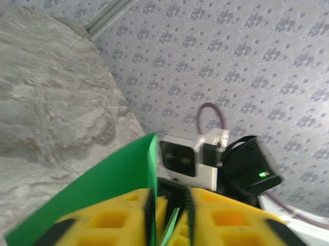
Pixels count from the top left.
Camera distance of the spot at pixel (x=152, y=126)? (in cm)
79 cm
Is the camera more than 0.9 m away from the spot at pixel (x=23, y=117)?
No
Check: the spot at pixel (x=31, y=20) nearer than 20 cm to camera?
No
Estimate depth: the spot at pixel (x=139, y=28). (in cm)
72 cm
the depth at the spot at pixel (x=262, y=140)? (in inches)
26 in
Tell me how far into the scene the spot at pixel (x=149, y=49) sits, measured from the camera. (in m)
0.73 m
